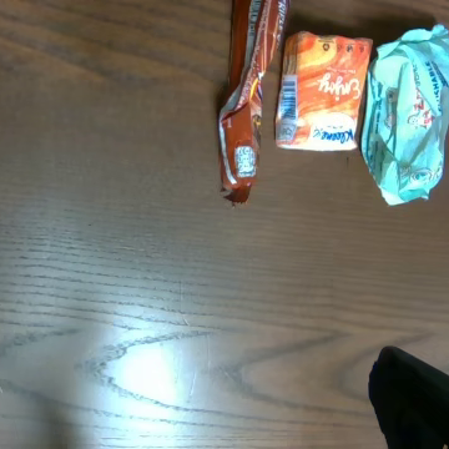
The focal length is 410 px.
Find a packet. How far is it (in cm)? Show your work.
Pixel: (410, 76)
Endpoints: (398, 203), (417, 30)
Apparent size = √((417 − 398)² + (203 − 30)²) = 174 px
Real size ≈ 11.2 cm
Distance = focal length × real size ÷ apparent size = 410 × 11.2 ÷ 174 = 26.4 cm
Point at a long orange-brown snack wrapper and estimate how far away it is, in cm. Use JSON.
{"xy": [261, 41], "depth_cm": 24.4}
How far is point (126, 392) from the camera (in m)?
0.327
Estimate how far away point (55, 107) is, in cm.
27.2
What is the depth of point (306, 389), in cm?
35.1
